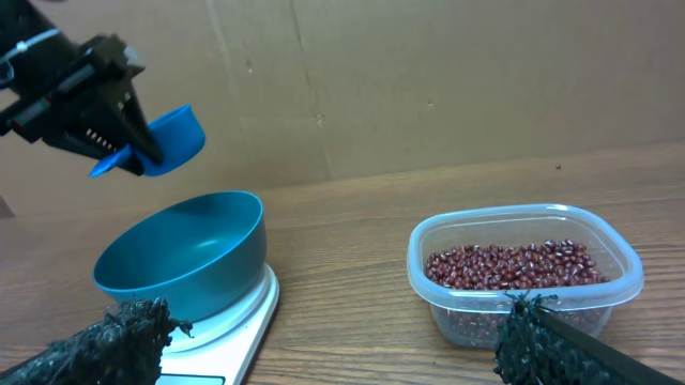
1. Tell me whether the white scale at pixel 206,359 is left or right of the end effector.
left
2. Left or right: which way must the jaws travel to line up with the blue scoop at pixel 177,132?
left
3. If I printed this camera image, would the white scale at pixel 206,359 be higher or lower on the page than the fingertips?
lower
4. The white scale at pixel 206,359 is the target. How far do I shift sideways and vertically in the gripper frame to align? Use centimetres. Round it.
left: 12 cm, then down: 19 cm
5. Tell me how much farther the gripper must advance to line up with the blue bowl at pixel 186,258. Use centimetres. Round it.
27 cm
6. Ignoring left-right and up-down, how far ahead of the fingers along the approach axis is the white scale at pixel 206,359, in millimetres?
139 mm
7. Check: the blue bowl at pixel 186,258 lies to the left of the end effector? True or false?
true
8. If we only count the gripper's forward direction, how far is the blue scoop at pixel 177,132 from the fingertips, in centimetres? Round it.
25 cm
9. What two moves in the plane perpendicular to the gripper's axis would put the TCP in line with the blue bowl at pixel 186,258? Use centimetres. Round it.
left: 18 cm, then down: 17 cm
